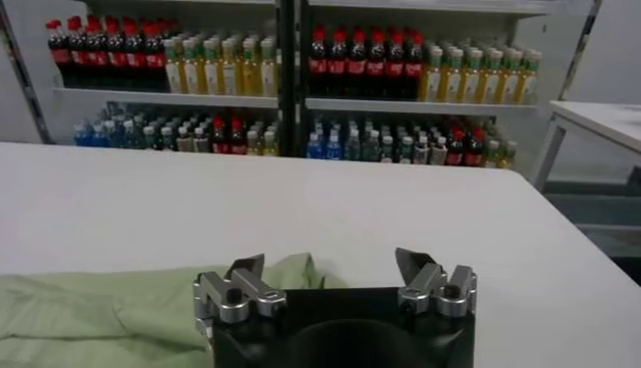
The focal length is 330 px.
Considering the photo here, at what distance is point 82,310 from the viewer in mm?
310

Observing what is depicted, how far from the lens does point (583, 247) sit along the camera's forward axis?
1.390 ft

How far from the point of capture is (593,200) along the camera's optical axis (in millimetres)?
2120

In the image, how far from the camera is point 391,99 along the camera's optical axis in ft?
4.142

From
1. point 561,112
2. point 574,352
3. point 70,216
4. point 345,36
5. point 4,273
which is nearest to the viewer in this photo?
point 574,352

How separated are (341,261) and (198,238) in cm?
17.8

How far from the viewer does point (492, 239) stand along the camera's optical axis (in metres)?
0.431

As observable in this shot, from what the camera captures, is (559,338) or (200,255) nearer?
(559,338)

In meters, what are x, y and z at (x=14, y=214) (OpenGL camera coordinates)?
(-0.410, -0.035, -0.436)

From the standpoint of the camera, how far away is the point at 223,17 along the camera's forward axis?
4.677 ft

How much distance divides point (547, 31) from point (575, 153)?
1178 millimetres

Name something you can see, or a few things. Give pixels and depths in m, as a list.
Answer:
- shirt (291, 271): 0.359 m

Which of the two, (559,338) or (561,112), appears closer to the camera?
(559,338)

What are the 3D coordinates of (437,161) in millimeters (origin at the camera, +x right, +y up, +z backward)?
(458, 107, -1347)

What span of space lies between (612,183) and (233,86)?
7.959 ft

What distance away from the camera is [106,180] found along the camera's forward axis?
20.60 inches

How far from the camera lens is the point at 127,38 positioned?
1.217m

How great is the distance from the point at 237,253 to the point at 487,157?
1.231 meters
